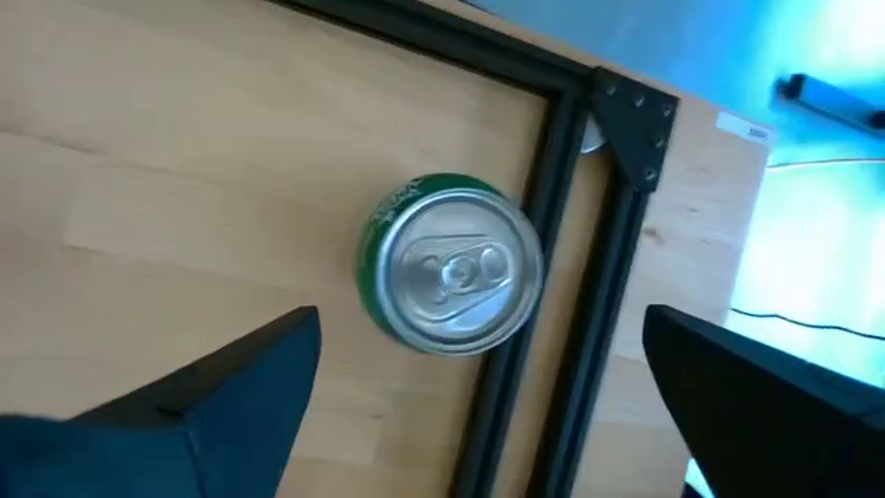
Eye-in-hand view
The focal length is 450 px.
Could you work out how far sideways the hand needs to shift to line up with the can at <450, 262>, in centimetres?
left by 0.8 centimeters

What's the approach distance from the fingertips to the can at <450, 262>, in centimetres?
3.8 centimeters

